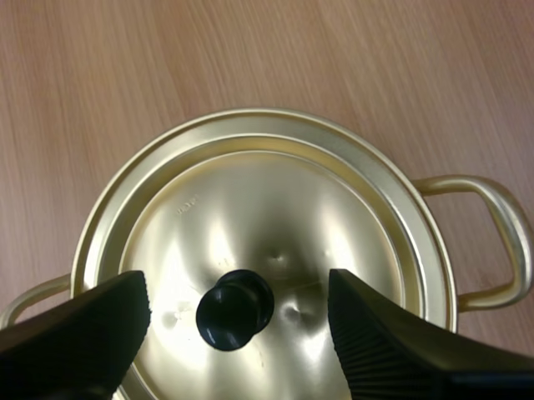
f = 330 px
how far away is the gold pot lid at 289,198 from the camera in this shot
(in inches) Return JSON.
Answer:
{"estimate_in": 5.9}
